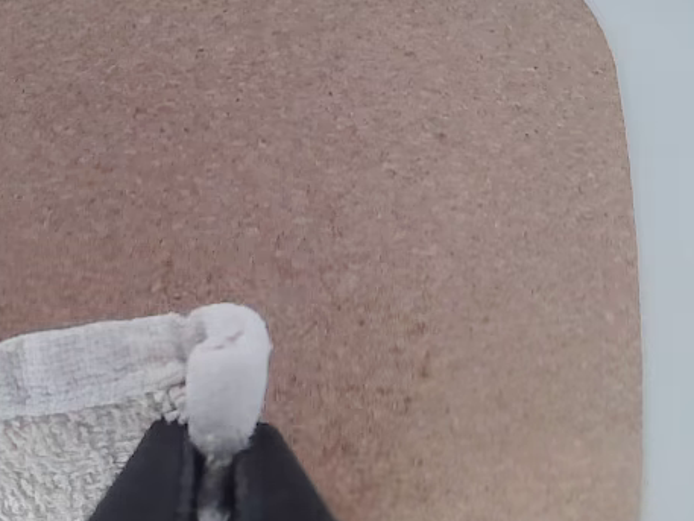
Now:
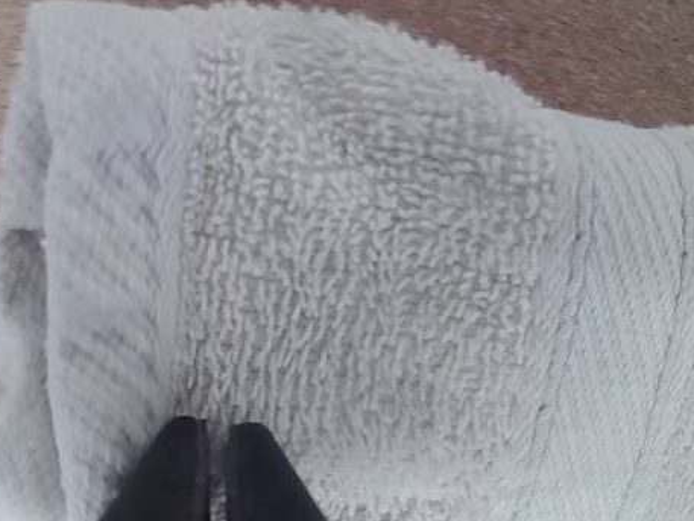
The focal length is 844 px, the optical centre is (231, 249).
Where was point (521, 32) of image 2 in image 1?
out of view
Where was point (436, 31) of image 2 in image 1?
out of view
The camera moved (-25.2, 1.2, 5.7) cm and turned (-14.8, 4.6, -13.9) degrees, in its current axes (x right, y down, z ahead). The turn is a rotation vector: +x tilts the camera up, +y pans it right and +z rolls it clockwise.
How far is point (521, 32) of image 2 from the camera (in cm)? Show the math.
Same point in image 1: out of view, so can't triangulate
Depth by eye ≈ 13.6 cm
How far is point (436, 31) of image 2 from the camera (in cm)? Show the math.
Same point in image 1: out of view, so can't triangulate
Depth by eye ≈ 13.6 cm
